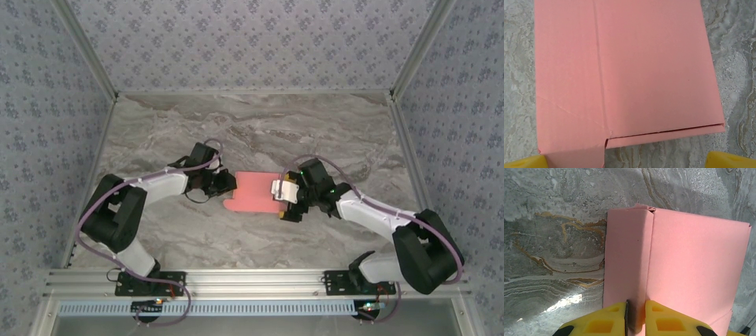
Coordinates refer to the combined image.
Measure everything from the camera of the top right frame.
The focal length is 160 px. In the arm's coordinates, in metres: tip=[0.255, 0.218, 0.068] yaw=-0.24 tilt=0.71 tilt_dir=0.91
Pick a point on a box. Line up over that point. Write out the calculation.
Box: pixel (627, 70)
Going straight down, the gripper lands at: (605, 151)
Offset right in the image ≈ 0.003 m
Offset up in the image ≈ 0.055 m
Image right, in the arm's axes = (cos(yaw), sin(yaw)) = (cos(-0.24), sin(-0.24)) = (0.971, -0.238)
Image up, in the arm's axes = (-sin(yaw), cos(yaw)) = (0.238, 0.971)
Move = offset right * image right + offset up * image up = 0.003 * (0.971, -0.238) + 0.055 * (0.238, 0.971) = (0.016, 0.053) m
Goal = tip + move = (0.255, 0.218) + (0.016, 0.053) = (0.271, 0.271) m
Distance to move = sqrt(0.016^2 + 0.053^2) = 0.055 m
Lined up to begin with (within 0.02 m)? 0.055 >= 0.02, so no
